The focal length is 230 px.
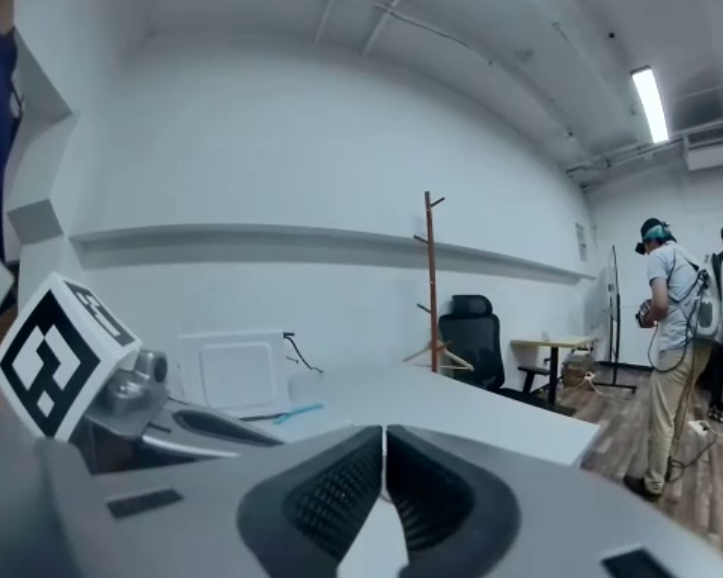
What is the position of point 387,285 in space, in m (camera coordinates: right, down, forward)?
(0.163, -0.025, 1.402)

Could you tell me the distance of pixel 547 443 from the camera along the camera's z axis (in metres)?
0.331

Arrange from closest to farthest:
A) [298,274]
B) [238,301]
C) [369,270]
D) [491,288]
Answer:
[238,301]
[298,274]
[369,270]
[491,288]

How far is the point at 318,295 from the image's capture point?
124.8 cm

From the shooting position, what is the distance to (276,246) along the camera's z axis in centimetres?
119.6

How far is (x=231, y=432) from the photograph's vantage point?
14.4 cm

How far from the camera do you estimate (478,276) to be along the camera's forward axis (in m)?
1.706

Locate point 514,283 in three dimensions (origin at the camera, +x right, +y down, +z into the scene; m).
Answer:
(1.432, -0.076, 1.878)

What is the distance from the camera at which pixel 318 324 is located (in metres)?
1.230

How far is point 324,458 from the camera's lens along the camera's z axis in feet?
0.221

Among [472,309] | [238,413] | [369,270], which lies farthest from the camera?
[472,309]

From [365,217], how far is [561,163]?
328.4 centimetres

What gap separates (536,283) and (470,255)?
107.7cm

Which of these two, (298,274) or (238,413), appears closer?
(238,413)

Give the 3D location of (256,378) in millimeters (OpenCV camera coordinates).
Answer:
(-290, 238, 567)

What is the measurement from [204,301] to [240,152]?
77.9 centimetres

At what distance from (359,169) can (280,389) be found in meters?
1.203

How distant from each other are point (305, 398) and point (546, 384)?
9.671 feet

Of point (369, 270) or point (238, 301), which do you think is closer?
point (238, 301)

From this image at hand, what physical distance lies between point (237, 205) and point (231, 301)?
0.473 meters

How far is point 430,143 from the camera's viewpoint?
1482 mm

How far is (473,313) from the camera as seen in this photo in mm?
1512

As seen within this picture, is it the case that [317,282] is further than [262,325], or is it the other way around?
[317,282]
